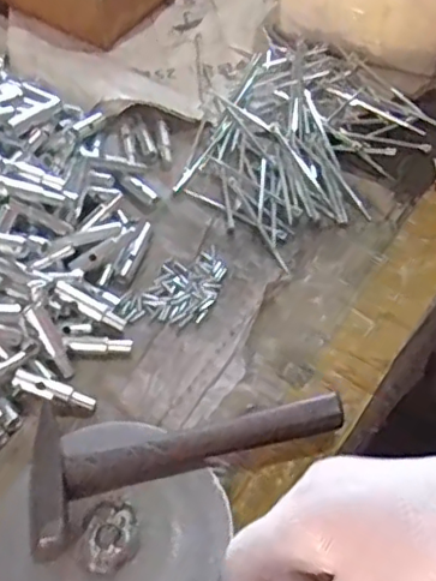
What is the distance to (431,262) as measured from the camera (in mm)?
488

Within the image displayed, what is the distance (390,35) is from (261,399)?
1.122 ft

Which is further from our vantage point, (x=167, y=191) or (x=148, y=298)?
(x=167, y=191)

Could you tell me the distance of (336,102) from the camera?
574mm

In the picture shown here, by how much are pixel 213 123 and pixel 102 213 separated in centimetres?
14.0

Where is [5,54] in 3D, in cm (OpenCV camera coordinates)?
(-18.9, -21.0, 61.0)

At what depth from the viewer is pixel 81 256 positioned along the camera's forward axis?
0.473 m

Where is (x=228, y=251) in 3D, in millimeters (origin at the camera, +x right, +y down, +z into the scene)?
(8, -28, 494)

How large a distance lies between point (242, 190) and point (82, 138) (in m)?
0.130

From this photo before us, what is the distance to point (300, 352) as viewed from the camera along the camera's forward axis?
0.444 m

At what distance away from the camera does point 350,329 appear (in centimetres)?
45.4

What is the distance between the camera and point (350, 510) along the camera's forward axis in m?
0.315

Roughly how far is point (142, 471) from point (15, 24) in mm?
431

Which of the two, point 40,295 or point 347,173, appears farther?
point 347,173

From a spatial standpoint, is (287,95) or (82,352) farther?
(287,95)

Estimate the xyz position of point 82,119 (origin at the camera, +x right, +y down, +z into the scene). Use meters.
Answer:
(-0.107, -0.135, 0.545)

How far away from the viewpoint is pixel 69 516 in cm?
37.9

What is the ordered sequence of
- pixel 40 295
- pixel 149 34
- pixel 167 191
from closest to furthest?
pixel 40 295 < pixel 167 191 < pixel 149 34

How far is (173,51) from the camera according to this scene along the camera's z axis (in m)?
0.628

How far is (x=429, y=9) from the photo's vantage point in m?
0.535

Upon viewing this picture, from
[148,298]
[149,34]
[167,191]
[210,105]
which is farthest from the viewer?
[149,34]

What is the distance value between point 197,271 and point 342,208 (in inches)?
4.77

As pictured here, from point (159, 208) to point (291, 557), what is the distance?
10.99 inches
